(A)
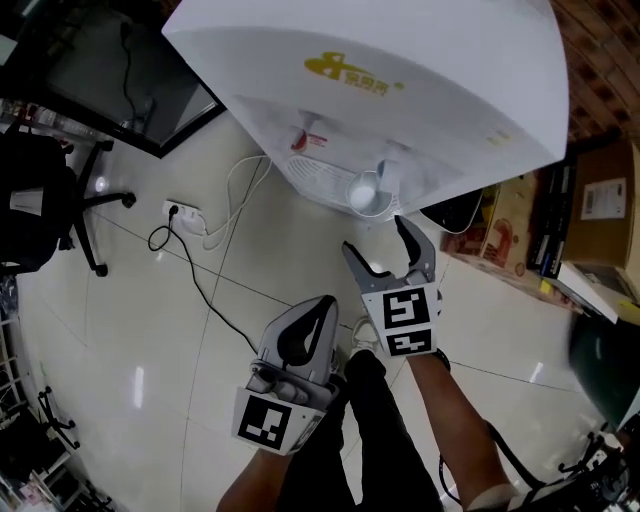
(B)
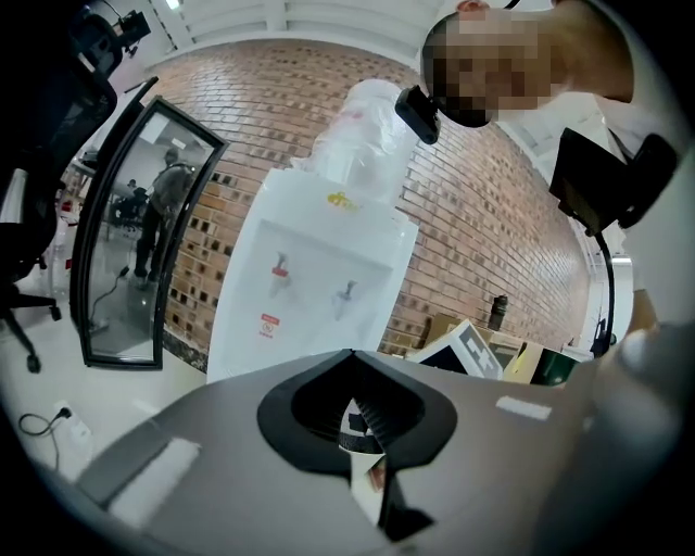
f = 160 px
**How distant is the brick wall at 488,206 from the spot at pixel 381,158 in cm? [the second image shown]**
92cm

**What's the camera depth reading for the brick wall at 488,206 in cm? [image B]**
78cm

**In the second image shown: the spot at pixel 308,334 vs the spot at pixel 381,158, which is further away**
the spot at pixel 381,158

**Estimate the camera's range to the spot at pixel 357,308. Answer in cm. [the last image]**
27cm

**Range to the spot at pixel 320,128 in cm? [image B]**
63cm

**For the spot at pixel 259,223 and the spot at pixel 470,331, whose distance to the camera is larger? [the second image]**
the spot at pixel 259,223

